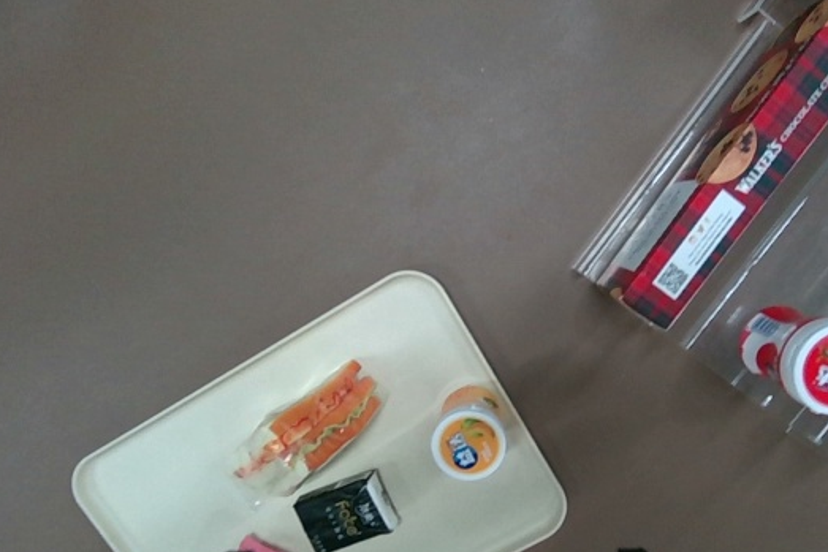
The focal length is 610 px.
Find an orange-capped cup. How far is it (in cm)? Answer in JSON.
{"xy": [467, 440], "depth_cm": 44.5}
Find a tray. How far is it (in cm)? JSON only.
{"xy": [154, 491], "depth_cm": 54.5}
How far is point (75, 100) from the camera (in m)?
0.487
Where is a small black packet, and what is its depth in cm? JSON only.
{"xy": [341, 514], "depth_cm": 51.6}
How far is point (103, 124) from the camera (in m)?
0.490
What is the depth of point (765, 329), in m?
0.397
